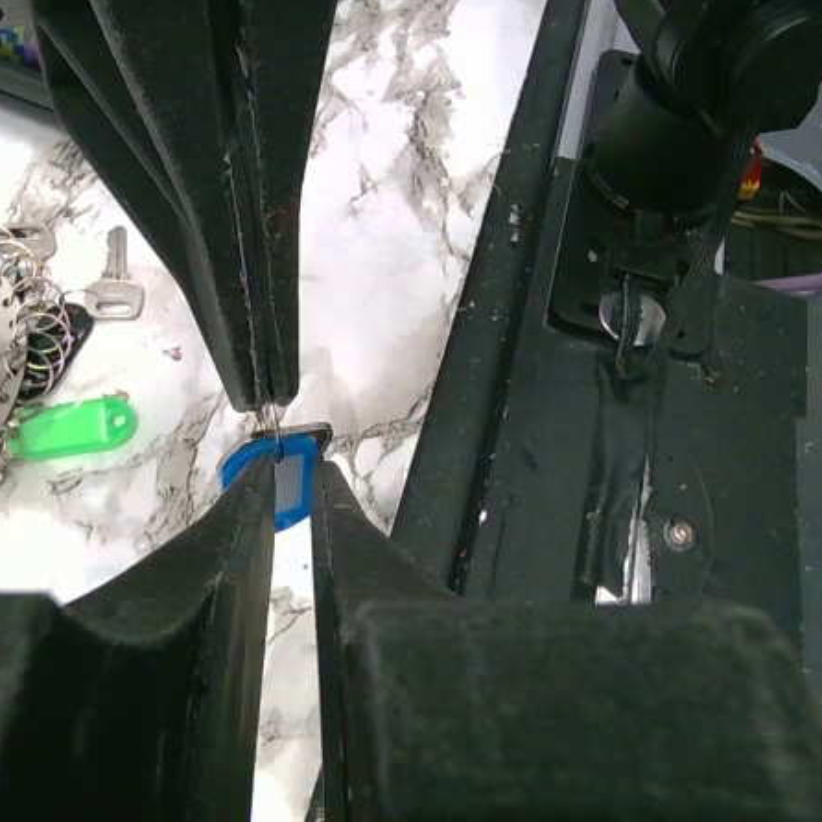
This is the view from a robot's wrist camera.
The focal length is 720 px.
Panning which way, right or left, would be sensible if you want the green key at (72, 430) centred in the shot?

left

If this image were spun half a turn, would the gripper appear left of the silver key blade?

yes

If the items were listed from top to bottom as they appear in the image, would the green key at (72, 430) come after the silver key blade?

yes

